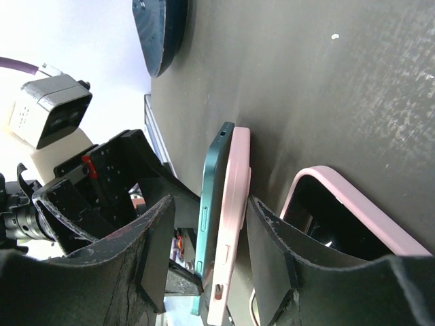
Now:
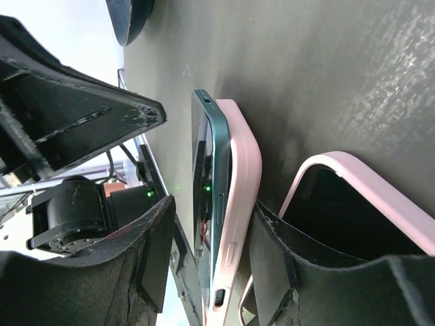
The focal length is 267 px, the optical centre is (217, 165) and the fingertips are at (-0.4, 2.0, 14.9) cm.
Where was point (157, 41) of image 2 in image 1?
[183, 75]
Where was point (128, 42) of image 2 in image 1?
[159, 74]
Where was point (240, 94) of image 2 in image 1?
[252, 120]
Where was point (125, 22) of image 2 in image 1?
[156, 58]
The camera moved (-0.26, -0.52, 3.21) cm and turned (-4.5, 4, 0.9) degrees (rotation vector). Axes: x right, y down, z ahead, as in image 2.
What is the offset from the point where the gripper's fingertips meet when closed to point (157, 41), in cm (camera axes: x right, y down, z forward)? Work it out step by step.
In image 1: (183, 75)
Lens distortion: small
Without the rotation = (183, 75) rotated by (4.5, -4, -0.9) degrees = (161, 50)
Shift in y = 50 - 41 = 9 px, too small to triangulate
Estimated depth ~ 27.7 cm
Right of the camera = (x - centre x) * depth / focal length = (157 - 217) * 27.7 / 267 = -6.2 cm
Down from the camera = (y - centre y) * depth / focal length = (41 - 165) * 27.7 / 267 = -12.9 cm
From the fingertips = (right, down, depth) - fingertips = (-6.2, -12.9, 27.7) - (-0.4, 2.0, 14.9) = (-5.8, -14.9, 12.8) cm
If I closed now, would that point be between the fingertips? no
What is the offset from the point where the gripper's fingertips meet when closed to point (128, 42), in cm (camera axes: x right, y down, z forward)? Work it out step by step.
In image 1: (159, 74)
Lens distortion: small
Without the rotation = (159, 74) rotated by (4.5, -4, -0.9) degrees = (135, 49)
Shift in x = 135 - 128 = 7 px, too small to triangulate
Estimated depth ~ 27.5 cm
Right of the camera = (x - centre x) * depth / focal length = (128 - 217) * 27.5 / 267 = -9.2 cm
Down from the camera = (y - centre y) * depth / focal length = (42 - 165) * 27.5 / 267 = -12.7 cm
From the fingertips = (right, down, depth) - fingertips = (-9.2, -12.7, 27.5) - (-0.4, 2.0, 14.9) = (-8.8, -14.7, 12.6) cm
If I closed now, would that point be between the fingertips? no
